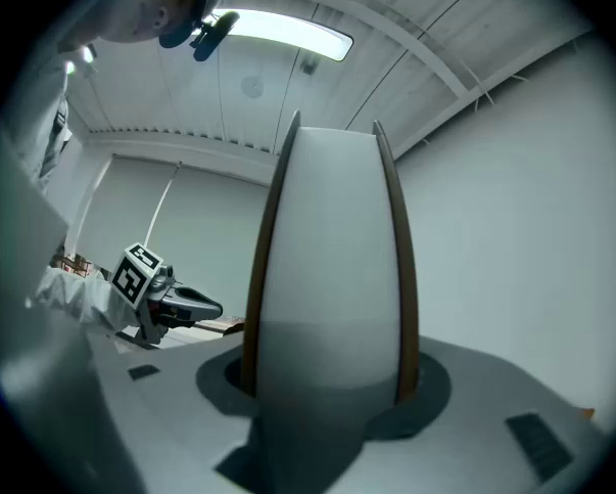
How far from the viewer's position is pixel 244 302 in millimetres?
1815

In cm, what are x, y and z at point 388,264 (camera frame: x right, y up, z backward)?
(3.6, -0.8, -6.3)

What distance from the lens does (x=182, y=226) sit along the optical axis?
176.4 centimetres

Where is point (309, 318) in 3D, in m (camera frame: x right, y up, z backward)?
(0.000, -0.029, -0.058)

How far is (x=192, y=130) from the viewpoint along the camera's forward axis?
1.636 metres

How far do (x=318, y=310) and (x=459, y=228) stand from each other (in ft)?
4.281

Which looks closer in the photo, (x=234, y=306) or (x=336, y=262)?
(x=336, y=262)

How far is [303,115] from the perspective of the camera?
139.9cm

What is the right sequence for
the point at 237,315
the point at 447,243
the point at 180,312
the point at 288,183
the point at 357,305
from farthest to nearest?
the point at 237,315 → the point at 447,243 → the point at 180,312 → the point at 288,183 → the point at 357,305

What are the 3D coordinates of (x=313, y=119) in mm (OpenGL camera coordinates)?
(40, 1423, -1435)

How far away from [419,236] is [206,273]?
2.364 metres

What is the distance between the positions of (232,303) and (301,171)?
2.073 metres

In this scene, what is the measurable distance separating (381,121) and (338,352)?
1.962 metres

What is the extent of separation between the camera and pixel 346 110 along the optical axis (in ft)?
4.125

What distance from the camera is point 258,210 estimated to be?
7.029 feet

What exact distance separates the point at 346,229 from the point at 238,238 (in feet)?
6.984

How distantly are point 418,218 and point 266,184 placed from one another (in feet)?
6.683

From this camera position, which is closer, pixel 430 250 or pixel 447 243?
pixel 447 243

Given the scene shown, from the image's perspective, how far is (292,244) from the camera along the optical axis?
69mm

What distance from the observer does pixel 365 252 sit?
66 millimetres

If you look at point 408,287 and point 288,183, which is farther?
point 288,183

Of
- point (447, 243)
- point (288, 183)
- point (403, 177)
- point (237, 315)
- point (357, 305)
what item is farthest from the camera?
point (237, 315)

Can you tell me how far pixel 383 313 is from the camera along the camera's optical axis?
0.057 metres
